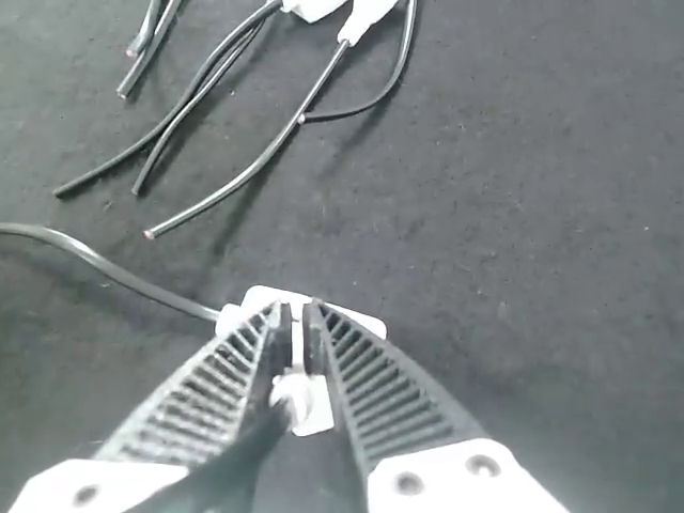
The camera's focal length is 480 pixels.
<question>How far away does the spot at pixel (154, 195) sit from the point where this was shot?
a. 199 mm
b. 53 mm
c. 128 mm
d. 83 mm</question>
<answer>a</answer>
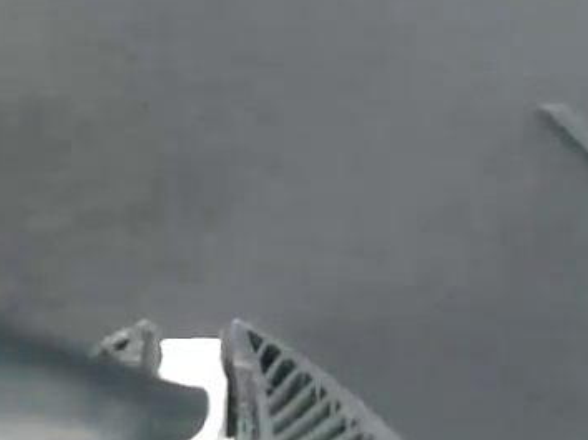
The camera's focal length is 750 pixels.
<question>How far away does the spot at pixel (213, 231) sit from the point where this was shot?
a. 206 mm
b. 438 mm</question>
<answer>a</answer>
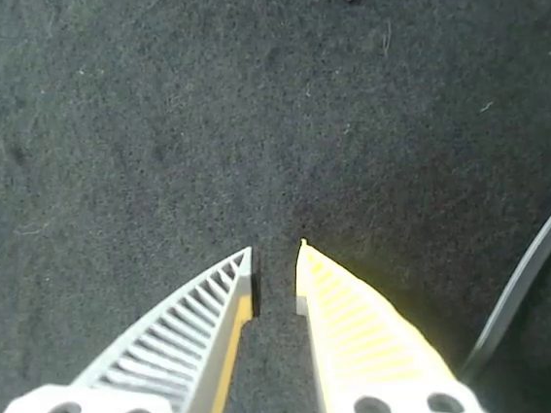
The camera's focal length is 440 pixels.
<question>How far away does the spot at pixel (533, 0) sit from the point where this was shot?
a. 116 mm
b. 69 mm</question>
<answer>a</answer>
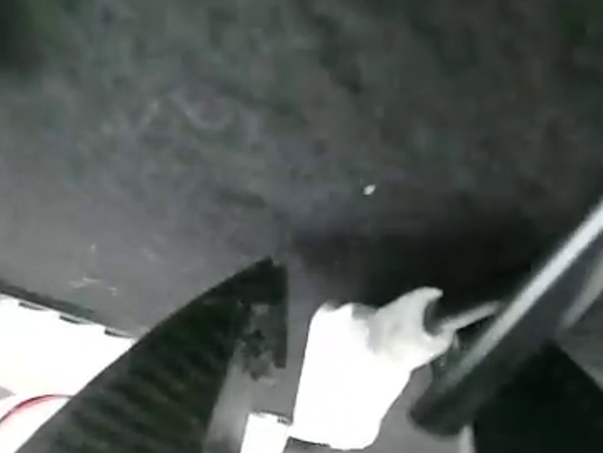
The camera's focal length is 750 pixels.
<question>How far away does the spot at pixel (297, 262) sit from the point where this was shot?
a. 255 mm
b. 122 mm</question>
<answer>b</answer>
